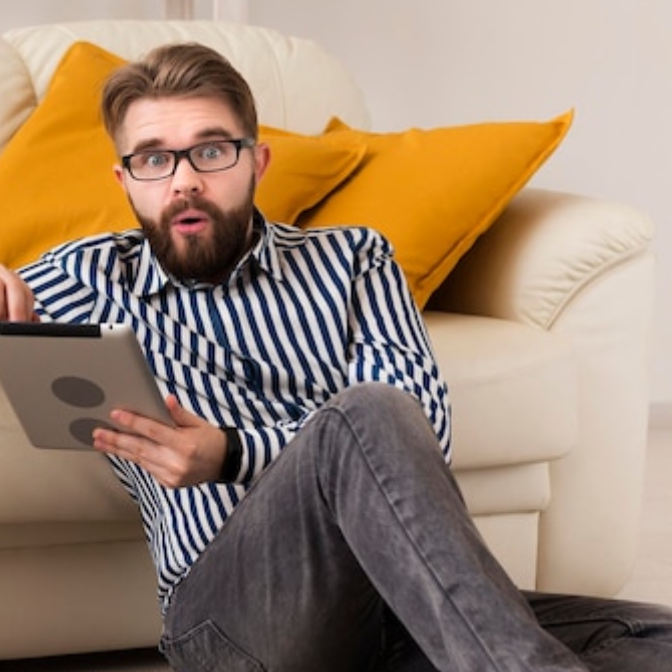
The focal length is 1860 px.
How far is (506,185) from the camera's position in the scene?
2.73 metres

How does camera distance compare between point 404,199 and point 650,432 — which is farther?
point 650,432

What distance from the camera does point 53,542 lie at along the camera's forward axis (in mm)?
2324

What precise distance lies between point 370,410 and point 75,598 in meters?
0.76

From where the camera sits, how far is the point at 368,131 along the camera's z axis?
9.98 feet

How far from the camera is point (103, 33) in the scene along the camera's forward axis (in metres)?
3.03

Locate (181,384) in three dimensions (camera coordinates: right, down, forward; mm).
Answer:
(-169, 53, 2025)

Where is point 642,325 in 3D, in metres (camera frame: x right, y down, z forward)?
(0.45, -0.01, 2.73)

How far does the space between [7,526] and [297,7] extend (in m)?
2.20

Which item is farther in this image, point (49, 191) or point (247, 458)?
point (49, 191)

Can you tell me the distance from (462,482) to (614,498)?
0.30m

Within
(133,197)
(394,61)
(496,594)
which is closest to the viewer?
(496,594)

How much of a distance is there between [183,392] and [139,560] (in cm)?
44

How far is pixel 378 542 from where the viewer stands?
1.71 meters

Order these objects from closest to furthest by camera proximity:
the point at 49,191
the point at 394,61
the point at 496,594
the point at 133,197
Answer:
the point at 496,594 < the point at 133,197 < the point at 49,191 < the point at 394,61

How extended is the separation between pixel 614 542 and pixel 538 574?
130mm

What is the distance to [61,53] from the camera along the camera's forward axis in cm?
297

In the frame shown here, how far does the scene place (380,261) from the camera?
2115mm

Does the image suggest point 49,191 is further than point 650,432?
No

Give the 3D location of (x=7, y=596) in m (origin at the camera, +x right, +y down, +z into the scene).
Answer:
(-0.41, 0.33, 2.32)

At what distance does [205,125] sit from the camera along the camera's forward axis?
198 cm

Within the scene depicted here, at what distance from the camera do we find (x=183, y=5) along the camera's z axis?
397cm

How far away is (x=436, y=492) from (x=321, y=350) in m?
0.39
